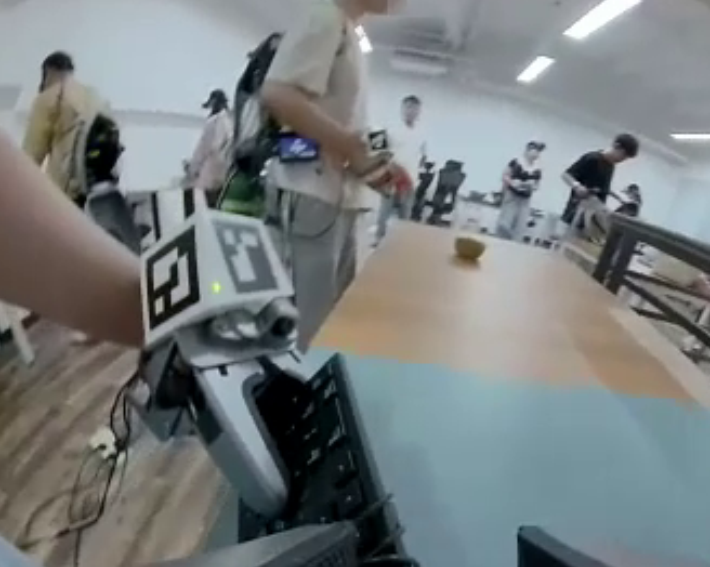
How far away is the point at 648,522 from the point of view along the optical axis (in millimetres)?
167

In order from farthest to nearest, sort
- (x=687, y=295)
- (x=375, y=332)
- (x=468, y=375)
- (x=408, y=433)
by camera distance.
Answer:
1. (x=687, y=295)
2. (x=375, y=332)
3. (x=468, y=375)
4. (x=408, y=433)

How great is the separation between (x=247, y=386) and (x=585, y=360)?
1.729ft

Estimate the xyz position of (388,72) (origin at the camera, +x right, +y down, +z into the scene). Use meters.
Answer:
(0.369, -3.291, 4.906)

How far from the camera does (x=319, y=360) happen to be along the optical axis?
1.369ft

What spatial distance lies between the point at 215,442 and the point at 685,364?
2.772 feet

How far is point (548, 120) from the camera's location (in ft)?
14.642

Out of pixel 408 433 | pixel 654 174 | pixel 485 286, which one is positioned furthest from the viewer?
pixel 654 174

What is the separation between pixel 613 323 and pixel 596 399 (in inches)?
16.02

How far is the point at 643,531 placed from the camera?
0.526 ft

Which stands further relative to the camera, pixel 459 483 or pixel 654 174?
pixel 654 174

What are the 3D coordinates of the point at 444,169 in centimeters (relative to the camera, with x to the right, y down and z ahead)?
(125.2, -172.1, 475.6)

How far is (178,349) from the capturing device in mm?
193

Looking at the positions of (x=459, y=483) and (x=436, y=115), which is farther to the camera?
(x=436, y=115)

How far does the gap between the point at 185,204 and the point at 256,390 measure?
330.4 centimetres

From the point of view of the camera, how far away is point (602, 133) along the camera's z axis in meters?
4.233

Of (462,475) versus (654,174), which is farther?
(654,174)

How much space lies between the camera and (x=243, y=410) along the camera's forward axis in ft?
0.626

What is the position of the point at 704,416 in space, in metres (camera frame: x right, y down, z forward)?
(0.560, 0.185, 0.304)

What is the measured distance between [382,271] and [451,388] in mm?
439

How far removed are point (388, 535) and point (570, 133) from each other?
596.9 cm

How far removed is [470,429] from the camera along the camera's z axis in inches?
11.90

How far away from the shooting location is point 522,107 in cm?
453.9
